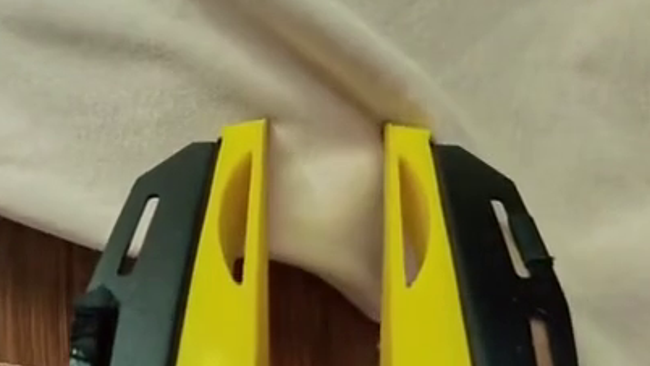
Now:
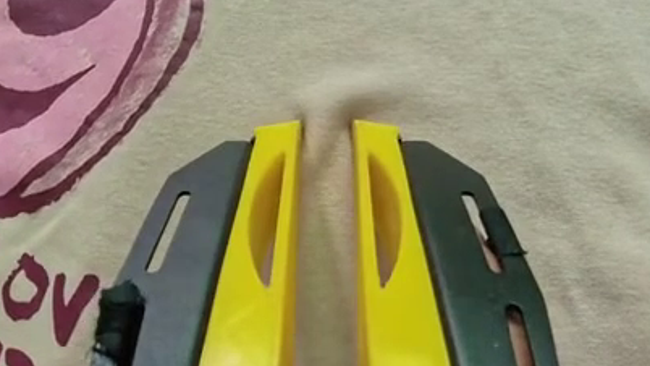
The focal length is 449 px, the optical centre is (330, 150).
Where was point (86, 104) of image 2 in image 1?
out of view
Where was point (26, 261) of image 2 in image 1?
out of view
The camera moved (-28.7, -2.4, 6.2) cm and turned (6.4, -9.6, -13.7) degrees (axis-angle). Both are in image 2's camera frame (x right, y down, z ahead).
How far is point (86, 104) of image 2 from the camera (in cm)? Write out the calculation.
Match in image 1: out of view, so can't triangulate
Estimated depth ≈ 16.9 cm
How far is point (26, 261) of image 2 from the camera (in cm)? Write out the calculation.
Match in image 1: out of view, so can't triangulate
Estimated depth ≈ 14.7 cm
